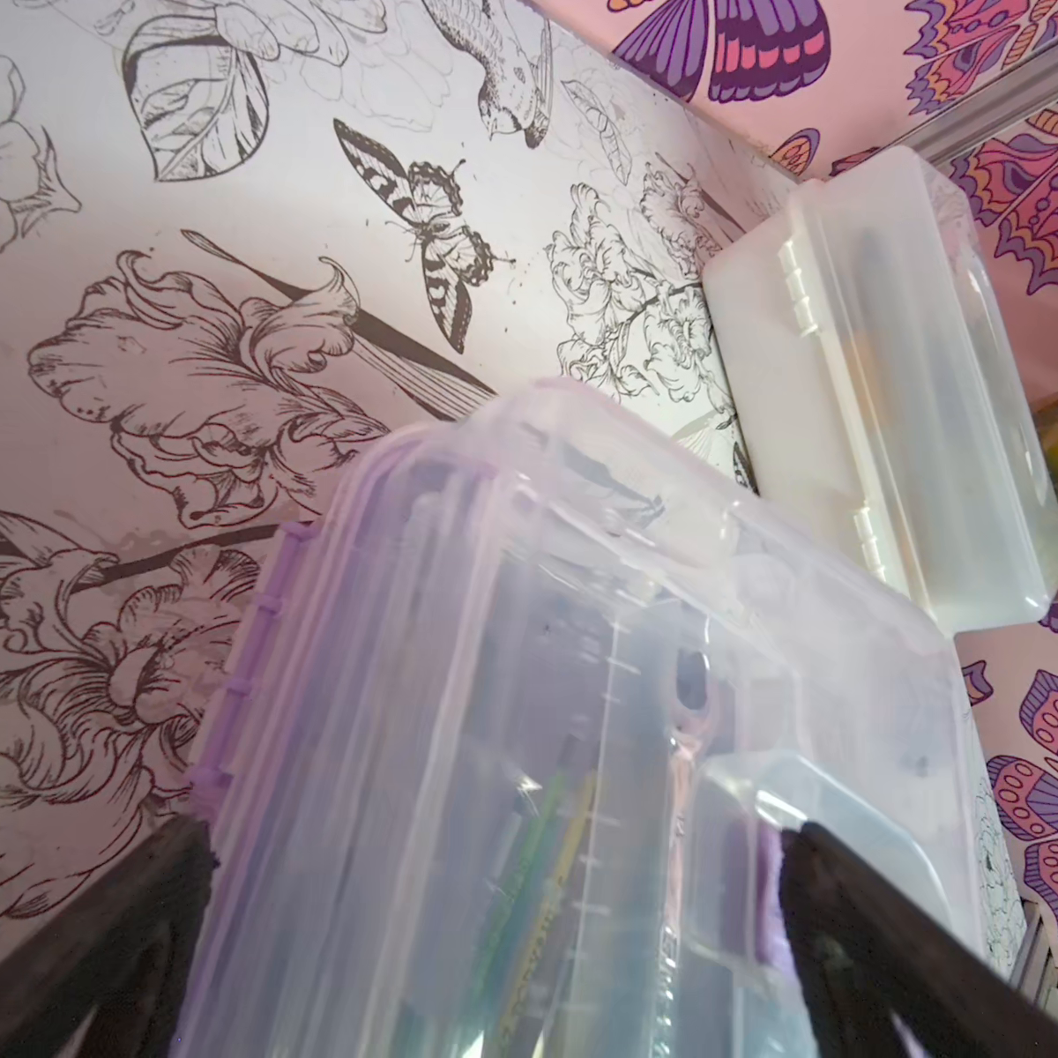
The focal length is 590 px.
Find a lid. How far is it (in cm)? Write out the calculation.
Position in the image: (854, 310)
Edges: (813, 182), (948, 632)
Apparent size = √((948 - 813)² + (632 - 182)²) = 470 px
Physical size ≈ 25.5 cm
Distance from the camera = focal length × physical size / apparent size = 590 × 25.5 / 470 = 32.0 cm
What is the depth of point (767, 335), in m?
0.376
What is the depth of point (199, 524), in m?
0.178
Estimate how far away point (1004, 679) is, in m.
0.599
